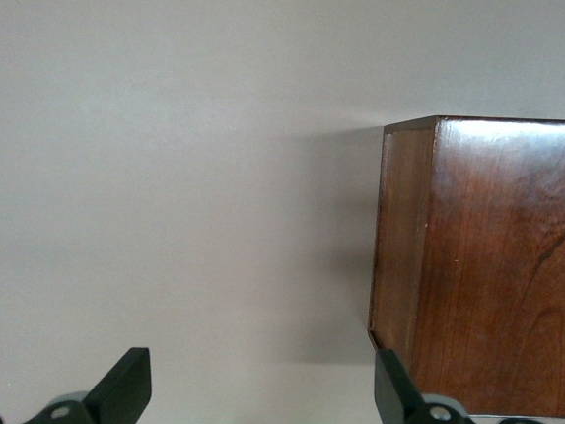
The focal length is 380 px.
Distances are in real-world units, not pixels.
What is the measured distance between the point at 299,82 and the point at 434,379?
44.6 centimetres

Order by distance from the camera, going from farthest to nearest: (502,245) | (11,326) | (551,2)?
1. (11,326)
2. (551,2)
3. (502,245)

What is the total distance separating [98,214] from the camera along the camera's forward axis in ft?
2.034

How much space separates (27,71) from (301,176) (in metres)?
0.445

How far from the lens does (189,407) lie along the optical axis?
2.220ft

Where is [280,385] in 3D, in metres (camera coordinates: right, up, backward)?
(-0.003, -0.308, -0.668)

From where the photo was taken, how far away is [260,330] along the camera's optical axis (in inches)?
25.65

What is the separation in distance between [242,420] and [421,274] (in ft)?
1.536

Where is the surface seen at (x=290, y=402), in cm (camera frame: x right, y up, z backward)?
(1.4, -34.4, -67.4)

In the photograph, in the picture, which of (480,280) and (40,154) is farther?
(40,154)

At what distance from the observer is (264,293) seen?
640mm

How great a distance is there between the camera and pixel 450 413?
0.105 metres

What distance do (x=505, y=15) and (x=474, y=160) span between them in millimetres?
323

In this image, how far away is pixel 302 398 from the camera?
0.673m

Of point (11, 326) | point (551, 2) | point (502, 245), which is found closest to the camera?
point (502, 245)

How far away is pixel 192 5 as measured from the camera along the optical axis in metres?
0.568

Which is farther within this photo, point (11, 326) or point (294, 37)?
point (11, 326)

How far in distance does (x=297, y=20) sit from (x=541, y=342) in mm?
532

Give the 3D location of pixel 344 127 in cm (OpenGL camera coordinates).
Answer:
(9.6, 13.0, -59.5)

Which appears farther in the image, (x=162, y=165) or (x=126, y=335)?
(x=126, y=335)

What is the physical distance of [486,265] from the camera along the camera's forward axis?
0.411 meters

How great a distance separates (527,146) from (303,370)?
1.610 feet

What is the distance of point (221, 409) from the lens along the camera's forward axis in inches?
26.65
